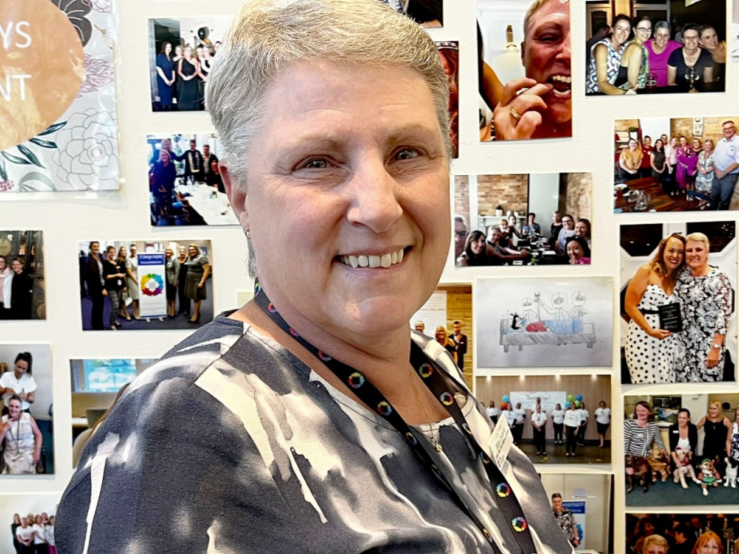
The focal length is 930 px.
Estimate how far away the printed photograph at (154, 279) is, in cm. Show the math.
Edge pixels: (79, 285), (212, 285)
Actual size ≈ 18.4 cm
Size in pixels = 212 - 79 = 133 px
Distance = focal length * actual size / size in pixels = 930 * 18.4 / 133 = 128.7 cm
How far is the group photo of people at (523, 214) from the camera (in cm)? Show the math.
Edge pixels: (452, 220), (591, 216)
Actual size ≈ 19.0 cm
Size in pixels = sqrt((591 - 452)^2 + (220 - 216)^2) = 139 px
Distance = focal length * actual size / size in pixels = 930 * 19.0 / 139 = 127.1 cm
